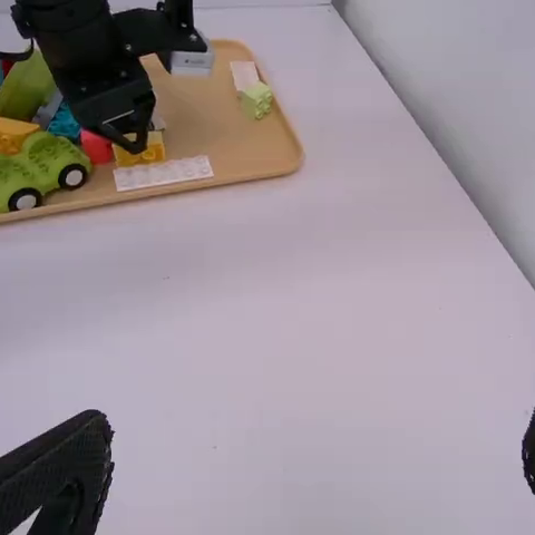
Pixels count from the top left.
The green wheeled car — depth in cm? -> 38.9 centimeters
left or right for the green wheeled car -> left
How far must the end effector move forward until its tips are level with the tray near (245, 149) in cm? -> 43.7 centimeters
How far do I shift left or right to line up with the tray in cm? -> 8.5 centimeters left
